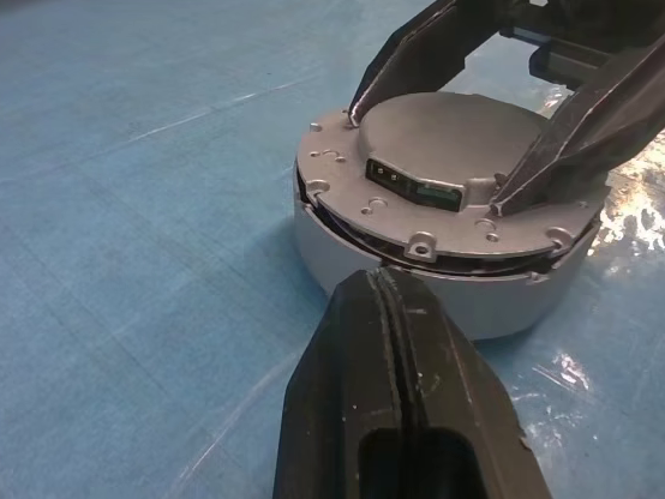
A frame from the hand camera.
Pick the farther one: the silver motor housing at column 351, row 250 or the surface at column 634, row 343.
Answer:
surface at column 634, row 343
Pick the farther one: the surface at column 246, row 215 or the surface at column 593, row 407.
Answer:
surface at column 246, row 215
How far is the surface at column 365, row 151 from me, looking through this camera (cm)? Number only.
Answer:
13.5
